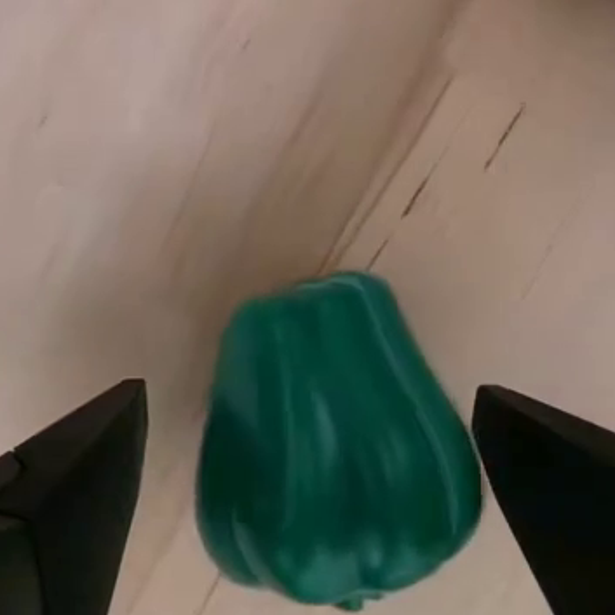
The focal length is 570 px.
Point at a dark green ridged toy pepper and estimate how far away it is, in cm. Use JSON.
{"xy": [335, 436], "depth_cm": 9.4}
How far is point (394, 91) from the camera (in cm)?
12.2
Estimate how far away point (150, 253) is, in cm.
12.2
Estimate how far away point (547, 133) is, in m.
0.13
